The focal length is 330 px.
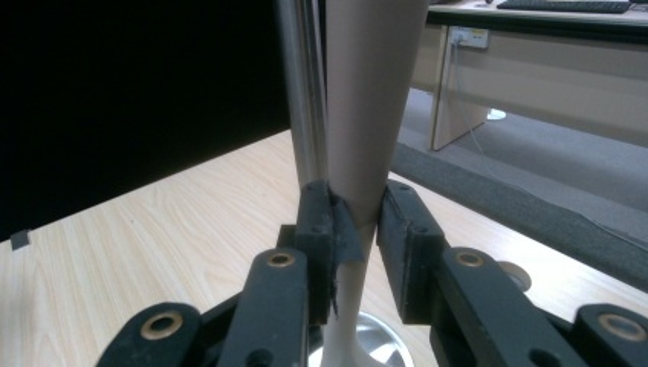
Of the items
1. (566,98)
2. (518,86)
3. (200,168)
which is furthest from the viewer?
(518,86)

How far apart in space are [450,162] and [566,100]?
2.065ft

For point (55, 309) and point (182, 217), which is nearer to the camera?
point (55, 309)

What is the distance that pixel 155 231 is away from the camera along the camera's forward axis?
0.505 metres

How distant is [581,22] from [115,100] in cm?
128.4

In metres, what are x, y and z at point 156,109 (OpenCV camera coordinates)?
(-0.318, -0.141, 0.632)

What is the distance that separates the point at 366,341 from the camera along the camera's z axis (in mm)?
338

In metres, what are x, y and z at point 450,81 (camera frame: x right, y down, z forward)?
(0.659, -0.528, 1.725)

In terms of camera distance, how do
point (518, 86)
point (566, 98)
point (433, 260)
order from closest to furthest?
point (433, 260), point (566, 98), point (518, 86)

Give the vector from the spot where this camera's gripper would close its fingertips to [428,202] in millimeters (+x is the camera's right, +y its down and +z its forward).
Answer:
(158, 24, 414)

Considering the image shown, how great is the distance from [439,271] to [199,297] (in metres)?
0.391

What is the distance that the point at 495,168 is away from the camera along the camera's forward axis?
179.8 cm

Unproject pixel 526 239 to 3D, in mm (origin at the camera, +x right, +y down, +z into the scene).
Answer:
(278, 77, 452)

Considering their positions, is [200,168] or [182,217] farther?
[200,168]

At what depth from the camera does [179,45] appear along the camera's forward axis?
0.611m

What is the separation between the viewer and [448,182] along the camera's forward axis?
1733mm

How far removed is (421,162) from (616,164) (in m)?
1.022

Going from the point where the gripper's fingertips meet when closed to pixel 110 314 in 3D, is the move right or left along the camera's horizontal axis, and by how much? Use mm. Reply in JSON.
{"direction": "left", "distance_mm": 259}

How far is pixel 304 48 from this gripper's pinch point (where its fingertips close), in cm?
6.8

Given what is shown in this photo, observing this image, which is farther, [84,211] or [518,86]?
[518,86]

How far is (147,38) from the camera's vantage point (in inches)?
22.81

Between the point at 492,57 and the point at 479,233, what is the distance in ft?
4.448

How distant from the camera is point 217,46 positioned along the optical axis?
2.137 ft

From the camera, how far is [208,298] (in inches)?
15.73

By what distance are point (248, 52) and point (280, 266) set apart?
0.703 meters

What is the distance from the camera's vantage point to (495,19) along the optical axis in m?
1.209

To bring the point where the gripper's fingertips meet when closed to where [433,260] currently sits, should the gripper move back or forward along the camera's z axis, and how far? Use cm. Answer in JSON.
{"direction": "back", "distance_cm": 3.7}
